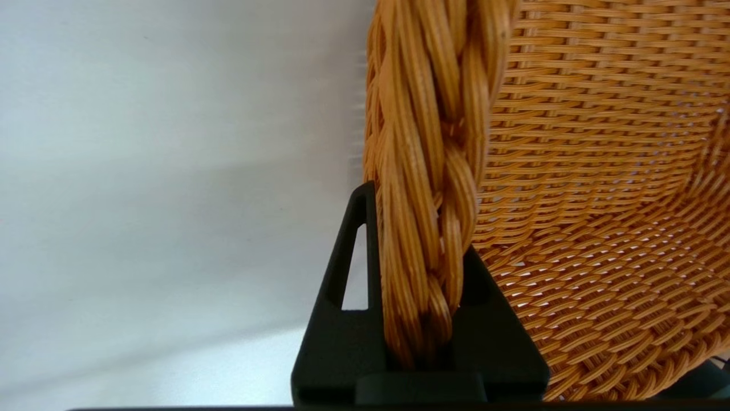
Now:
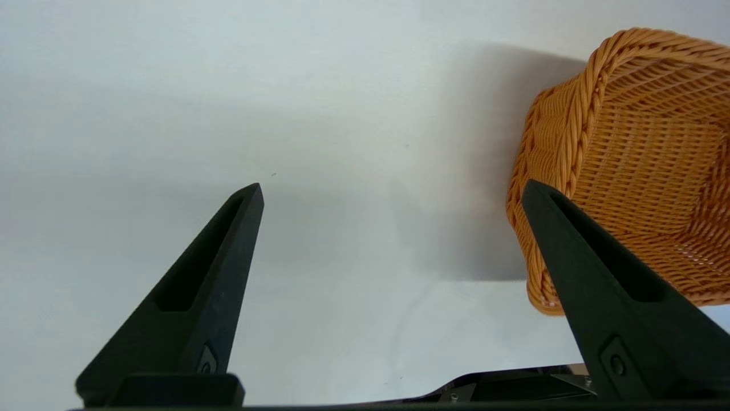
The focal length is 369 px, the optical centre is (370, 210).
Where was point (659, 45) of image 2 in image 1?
out of view
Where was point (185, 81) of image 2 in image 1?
out of view
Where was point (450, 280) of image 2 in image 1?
[259, 325]
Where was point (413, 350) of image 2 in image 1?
out of view
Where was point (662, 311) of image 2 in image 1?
on the gripper
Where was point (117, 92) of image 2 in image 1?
out of view
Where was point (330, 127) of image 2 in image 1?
out of view
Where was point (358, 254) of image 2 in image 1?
[20, 340]
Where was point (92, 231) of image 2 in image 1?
out of view
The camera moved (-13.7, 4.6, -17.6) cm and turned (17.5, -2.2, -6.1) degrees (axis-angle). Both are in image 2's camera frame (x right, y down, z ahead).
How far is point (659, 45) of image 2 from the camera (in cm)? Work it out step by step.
Match in image 1: out of view, so can't triangulate
Depth ≈ 23.3 cm
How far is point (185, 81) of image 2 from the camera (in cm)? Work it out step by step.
Match in image 1: out of view, so can't triangulate
Depth ≈ 23.9 cm
